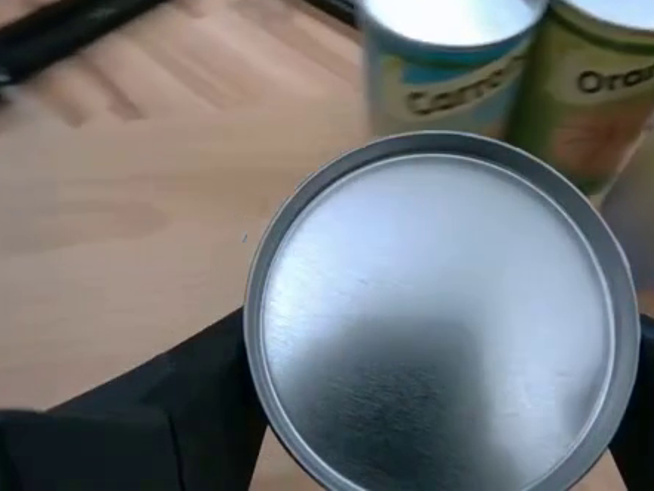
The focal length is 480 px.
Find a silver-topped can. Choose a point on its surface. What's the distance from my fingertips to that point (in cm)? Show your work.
Where the fingertips would meet: pixel (432, 309), depth ≈ 10.9 cm
Silver-topped can: pixel (450, 11), depth ≈ 17.2 cm
Forward = object depth − fingertip depth = 17.2 − 10.9 = 6.3 cm
Right of the fingertips ≈ 1.3 cm
Down from the fingertips ≈ -9.7 cm
Total distance = √(forward² + right² + down²) = √(6.3² + 1.3² + (-9.7)²) = 11.6 cm
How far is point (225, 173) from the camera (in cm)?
25.6
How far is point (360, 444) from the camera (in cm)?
7.9
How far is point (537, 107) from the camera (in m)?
0.21
